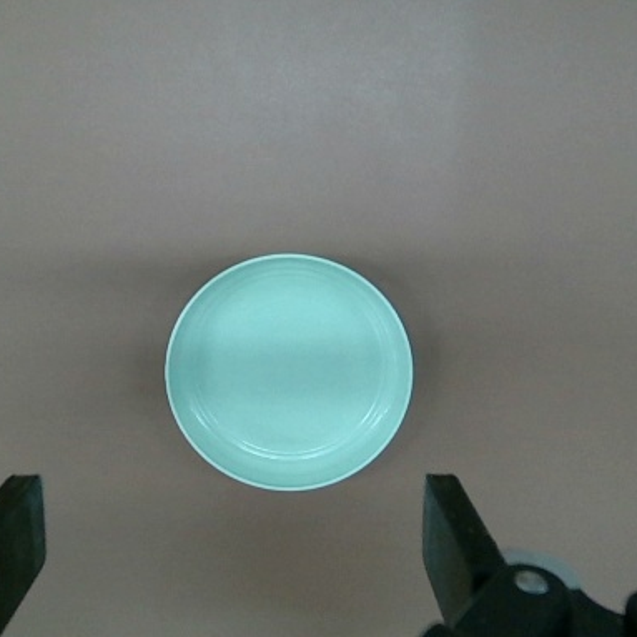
The green plate is approximately 0.196 m in width.
